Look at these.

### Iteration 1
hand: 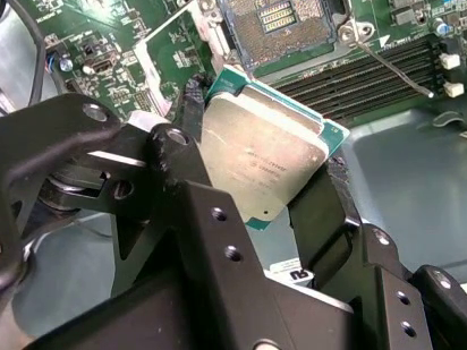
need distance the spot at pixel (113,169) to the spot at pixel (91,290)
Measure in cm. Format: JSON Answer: {"result_cm": 19.5}

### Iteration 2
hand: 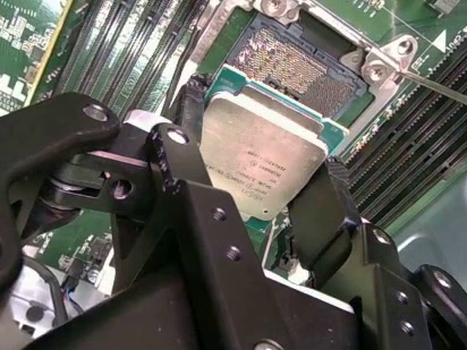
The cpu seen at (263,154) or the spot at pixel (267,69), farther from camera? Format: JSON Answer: {"result": "spot at pixel (267,69)"}
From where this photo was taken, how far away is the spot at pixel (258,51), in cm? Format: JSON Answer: {"result_cm": 16.6}
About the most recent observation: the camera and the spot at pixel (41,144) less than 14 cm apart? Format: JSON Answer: {"result": true}
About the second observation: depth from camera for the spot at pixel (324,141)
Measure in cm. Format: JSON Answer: {"result_cm": 14.9}
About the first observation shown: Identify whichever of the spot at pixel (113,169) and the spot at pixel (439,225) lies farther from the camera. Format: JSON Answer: {"result": "spot at pixel (439,225)"}
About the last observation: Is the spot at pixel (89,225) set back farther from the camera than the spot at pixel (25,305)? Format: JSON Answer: {"result": false}
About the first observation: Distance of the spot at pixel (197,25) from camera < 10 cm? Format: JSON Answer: {"result": false}
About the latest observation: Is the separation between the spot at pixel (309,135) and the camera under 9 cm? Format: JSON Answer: {"result": false}
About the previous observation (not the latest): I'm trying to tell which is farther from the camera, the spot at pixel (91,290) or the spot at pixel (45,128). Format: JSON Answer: {"result": "spot at pixel (91,290)"}
